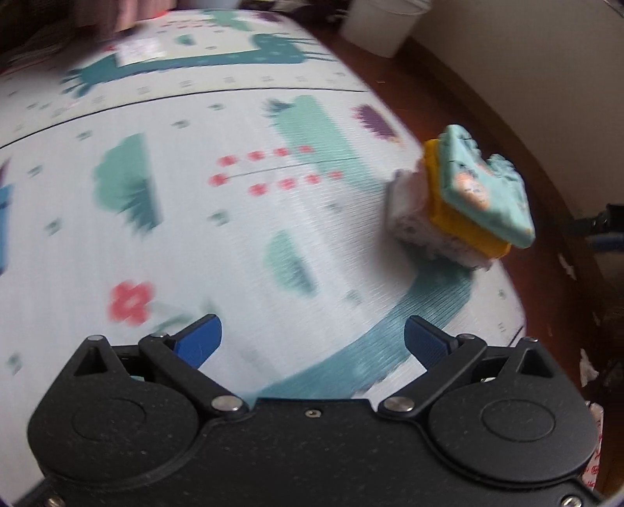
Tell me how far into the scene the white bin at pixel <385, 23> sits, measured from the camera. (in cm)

88.7 cm

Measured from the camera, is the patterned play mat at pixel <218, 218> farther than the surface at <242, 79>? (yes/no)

no

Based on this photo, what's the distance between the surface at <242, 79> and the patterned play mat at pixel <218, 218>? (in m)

0.426 m

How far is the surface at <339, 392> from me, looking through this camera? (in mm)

350 mm

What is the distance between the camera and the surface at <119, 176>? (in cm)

38.0 cm

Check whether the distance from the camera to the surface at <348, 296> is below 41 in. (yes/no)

yes

